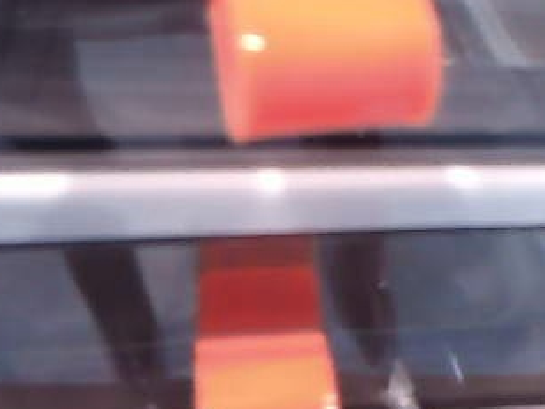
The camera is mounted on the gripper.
Calculate the distance from pixel 308,268 to pixel 287,185.
Options: 1.7 centimetres | 3.2 centimetres | 6.0 centimetres
1.7 centimetres

Pixel 287,209 — depth?
Options: 4.7 centimetres | 9.1 centimetres
9.1 centimetres

please estimate depth for pixel 239,176
Options: 15.5 centimetres | 5.0 centimetres | 2.8 centimetres | 8.8 centimetres
8.8 centimetres

